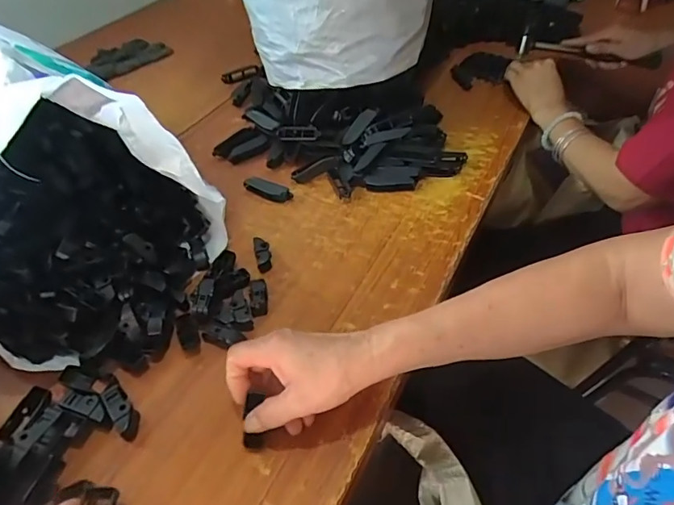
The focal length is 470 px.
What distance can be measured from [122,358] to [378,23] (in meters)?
0.515

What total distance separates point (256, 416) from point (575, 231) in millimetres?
689

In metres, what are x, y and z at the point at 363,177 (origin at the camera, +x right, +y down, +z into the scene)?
(0.037, -0.101, 0.630)

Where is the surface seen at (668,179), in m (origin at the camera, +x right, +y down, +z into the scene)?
(0.379, -0.083, 0.516)

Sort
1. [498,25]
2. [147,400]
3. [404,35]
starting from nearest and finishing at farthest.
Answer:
[147,400]
[404,35]
[498,25]

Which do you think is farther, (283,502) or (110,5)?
(110,5)

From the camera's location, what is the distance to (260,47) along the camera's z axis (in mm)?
695

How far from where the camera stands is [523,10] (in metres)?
1.004

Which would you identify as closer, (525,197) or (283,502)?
(283,502)

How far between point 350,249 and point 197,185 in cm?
19.2

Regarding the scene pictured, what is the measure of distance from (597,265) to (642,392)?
1.760ft

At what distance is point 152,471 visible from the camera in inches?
15.84

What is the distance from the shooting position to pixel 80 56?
3.344 ft

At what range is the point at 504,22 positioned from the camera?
1.012 m

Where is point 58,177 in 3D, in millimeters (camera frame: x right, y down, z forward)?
(-317, -85, 545)

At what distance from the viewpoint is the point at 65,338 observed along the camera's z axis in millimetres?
471

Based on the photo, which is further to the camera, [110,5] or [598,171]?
[110,5]

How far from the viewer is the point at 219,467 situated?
0.402 meters

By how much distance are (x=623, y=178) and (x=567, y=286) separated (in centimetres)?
28.5

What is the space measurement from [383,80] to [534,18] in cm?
56.9

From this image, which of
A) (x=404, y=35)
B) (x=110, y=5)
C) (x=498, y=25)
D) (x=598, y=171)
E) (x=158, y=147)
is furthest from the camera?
(x=110, y=5)

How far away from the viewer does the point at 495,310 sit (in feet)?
1.216

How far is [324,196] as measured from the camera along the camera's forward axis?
637 mm
